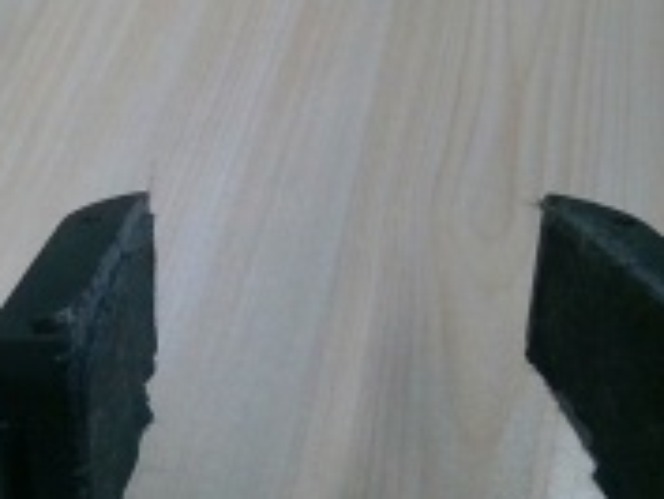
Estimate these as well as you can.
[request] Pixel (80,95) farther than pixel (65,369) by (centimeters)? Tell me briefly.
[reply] In this image, pixel (80,95) is behind pixel (65,369) by roughly 16.2 centimeters.
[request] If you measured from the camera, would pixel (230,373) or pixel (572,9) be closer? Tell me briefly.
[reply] Looking at pixel (230,373) and pixel (572,9), what sits nearer the lens is pixel (230,373).
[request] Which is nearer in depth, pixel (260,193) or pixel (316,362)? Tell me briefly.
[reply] Looking at pixel (260,193) and pixel (316,362), the camera sits closer to pixel (316,362).
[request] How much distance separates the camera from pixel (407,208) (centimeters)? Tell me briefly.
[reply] Pixel (407,208) sits 20.5 centimeters from the camera.
